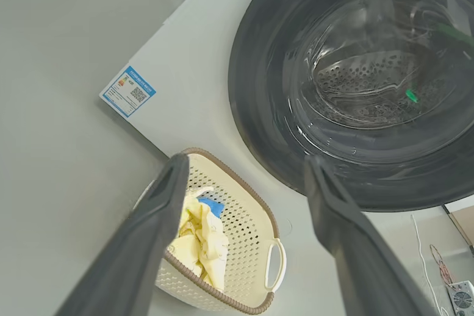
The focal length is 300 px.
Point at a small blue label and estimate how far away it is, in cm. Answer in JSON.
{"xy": [130, 91], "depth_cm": 56.4}
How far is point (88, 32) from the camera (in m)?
0.688
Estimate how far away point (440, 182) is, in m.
0.501
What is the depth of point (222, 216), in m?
0.663
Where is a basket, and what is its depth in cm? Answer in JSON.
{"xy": [247, 215], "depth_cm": 65.1}
